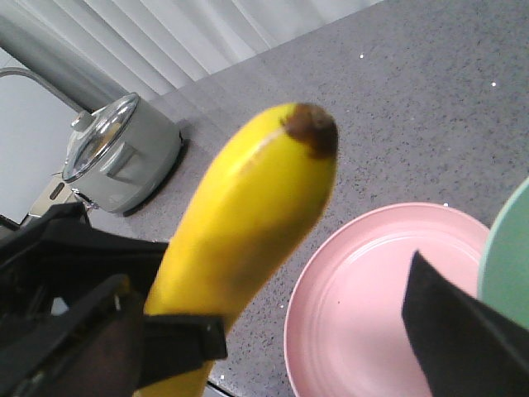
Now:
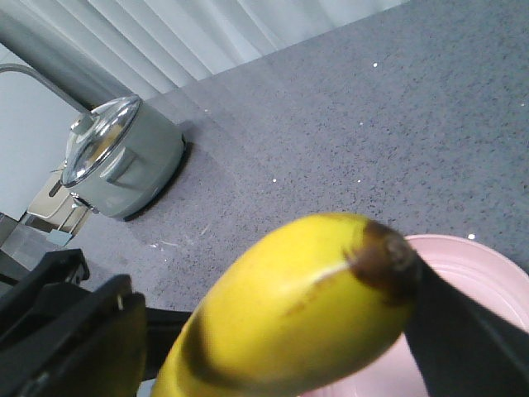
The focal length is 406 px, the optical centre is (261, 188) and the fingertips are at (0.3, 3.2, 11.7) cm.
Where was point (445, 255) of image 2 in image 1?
[419, 222]
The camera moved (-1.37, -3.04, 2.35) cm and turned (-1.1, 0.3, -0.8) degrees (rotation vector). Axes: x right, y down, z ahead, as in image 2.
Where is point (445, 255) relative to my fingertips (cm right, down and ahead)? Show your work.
Same point in image 1: (419, 222)
Lens distortion: small
With the camera's turn undone = (419, 222) rotated by (1.1, -0.3, 0.8) degrees = (416, 216)
Parallax in y = 216 - 255 = -39 px
Pixels from centre = 216 - 188 = 28 px
Depth = (focal length * move down - pixels from centre * move ahead) / parallax = (406 * (-3.04) - 28 * 2.35) / (-39) = (-1234.24 - 65.8) / (-39) = -1300.04 / (-39) = 33.3 cm
Right of the camera ≈ 14.9 cm
Down from the camera ≈ 5.4 cm
Offset = (right, down, depth) - fingertips = (14.9, 5.4, 33.3) - (0.3, 3.2, 11.7) = (14.6, 2.2, 21.6) cm
Would closing now pinch that exact spot? no
